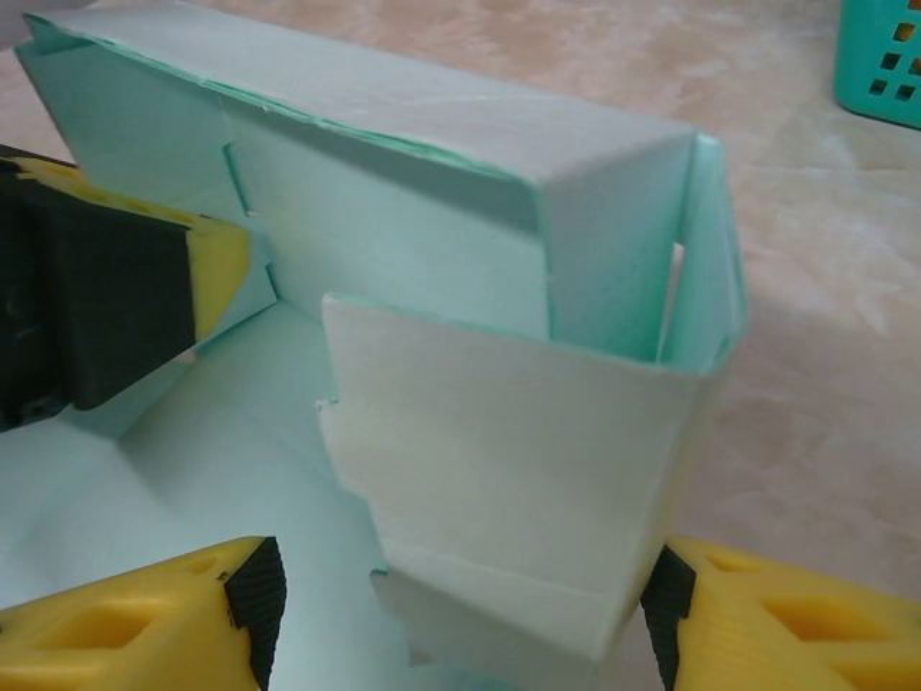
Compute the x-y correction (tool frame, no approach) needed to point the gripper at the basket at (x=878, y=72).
That's 7.2 in right and 3.0 in up.
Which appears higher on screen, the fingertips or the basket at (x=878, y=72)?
In the photo, the basket at (x=878, y=72) appears higher than the fingertips.
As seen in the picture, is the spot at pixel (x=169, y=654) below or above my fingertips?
The spot at pixel (x=169, y=654) appears below the fingertips in the picture.
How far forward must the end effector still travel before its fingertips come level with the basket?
Around 8.0 in forward.
